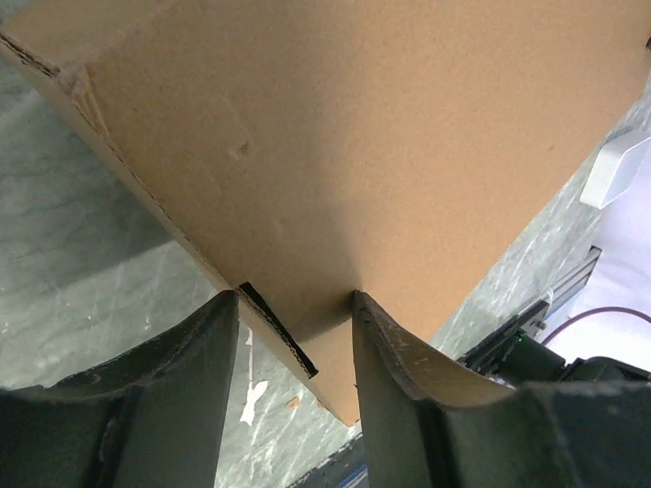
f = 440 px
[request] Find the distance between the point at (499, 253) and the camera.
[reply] 21.3 centimeters.
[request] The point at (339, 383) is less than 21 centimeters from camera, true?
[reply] Yes.
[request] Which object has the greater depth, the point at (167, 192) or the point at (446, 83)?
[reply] The point at (446, 83).
